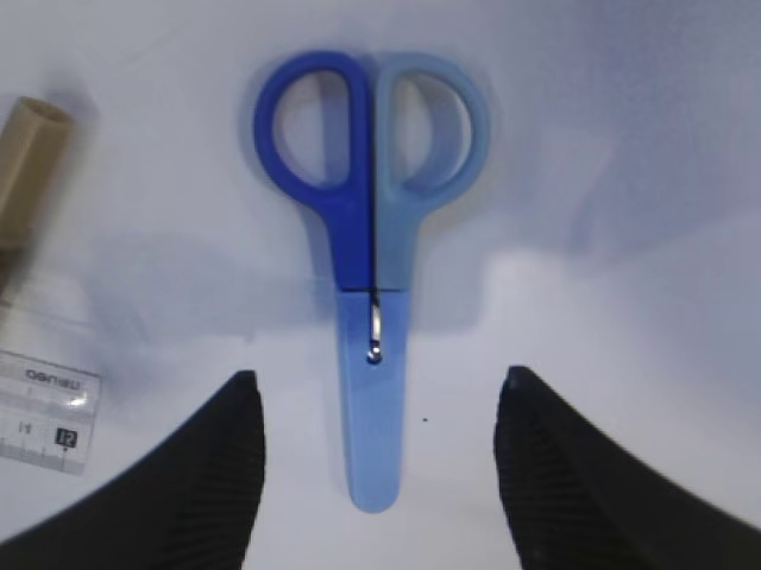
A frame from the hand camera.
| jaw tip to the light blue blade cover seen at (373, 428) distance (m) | 0.04 |
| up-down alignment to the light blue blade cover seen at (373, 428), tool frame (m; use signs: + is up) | -0.03 |
